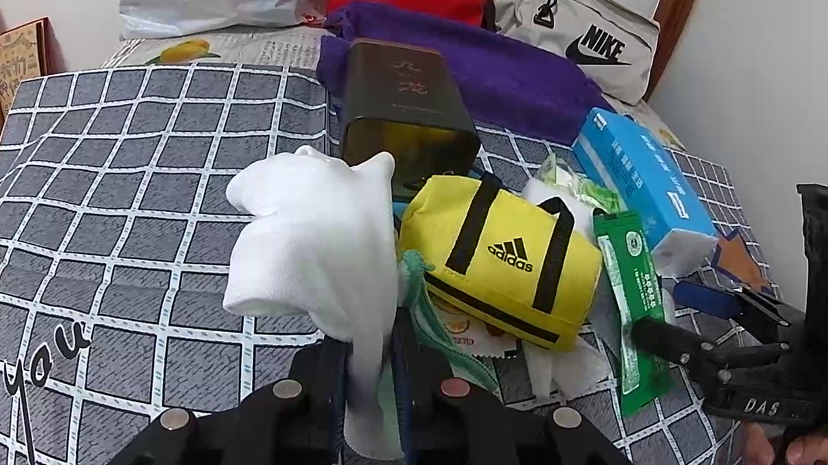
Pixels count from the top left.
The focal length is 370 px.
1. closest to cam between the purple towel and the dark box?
The dark box
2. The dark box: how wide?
About 7.7 centimetres
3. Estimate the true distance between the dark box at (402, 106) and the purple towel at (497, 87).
About 15.1 centimetres
